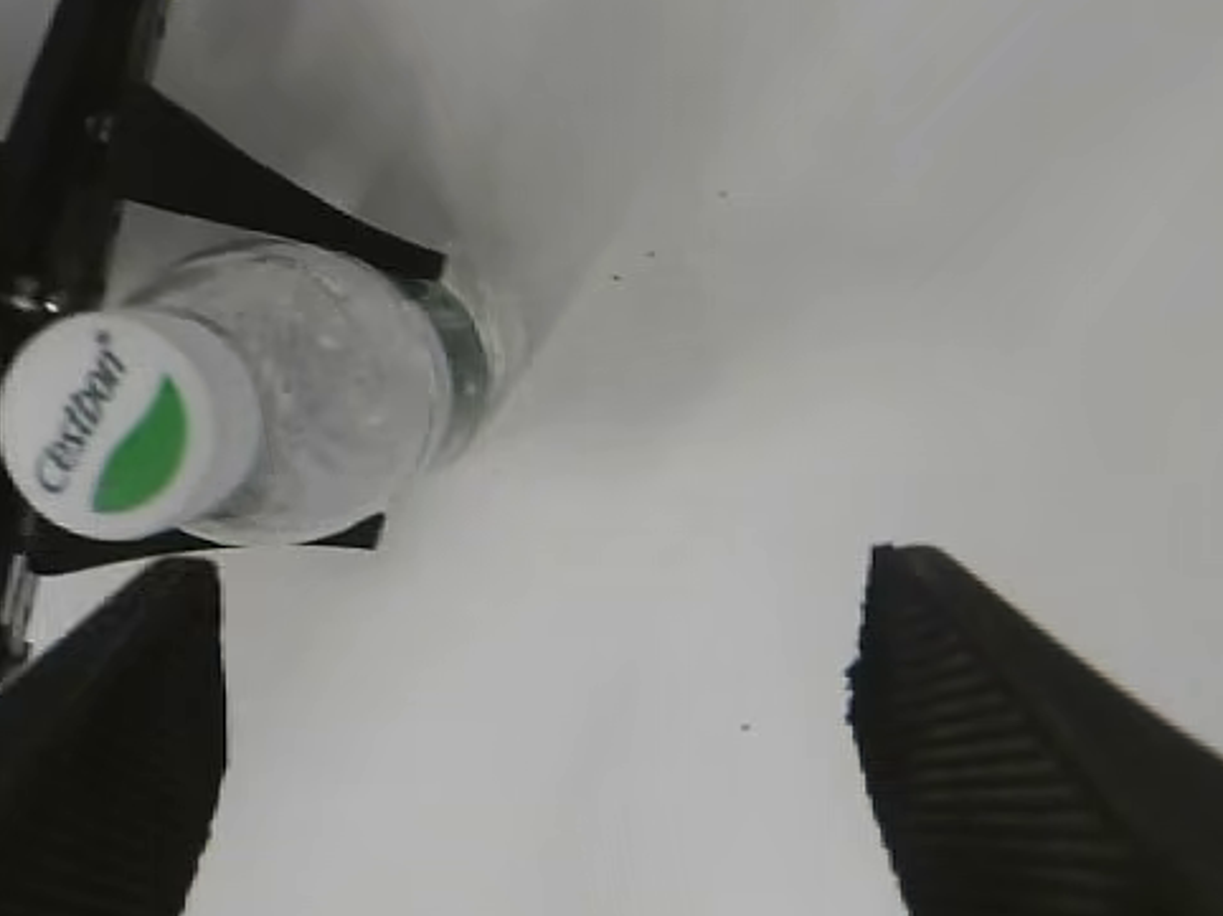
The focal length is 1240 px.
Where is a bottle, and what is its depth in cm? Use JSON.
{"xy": [260, 402], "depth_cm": 18.7}
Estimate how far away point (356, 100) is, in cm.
33.9
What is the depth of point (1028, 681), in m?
0.091
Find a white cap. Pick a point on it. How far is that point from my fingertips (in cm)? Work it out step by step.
Where the fingertips would meet: at (544, 647), depth ≈ 12.1 cm
White cap: at (130, 419), depth ≈ 16.7 cm
Forward = object depth − fingertip depth = 16.7 − 12.1 = 4.6 cm
Right of the fingertips ≈ -5.6 cm
Down from the fingertips ≈ -2.1 cm
Straight-line distance = √(forward² + right² + down²) = √(4.6² + (-5.6)² + (-2.1)²) = 7.5 cm
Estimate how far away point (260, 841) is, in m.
0.360
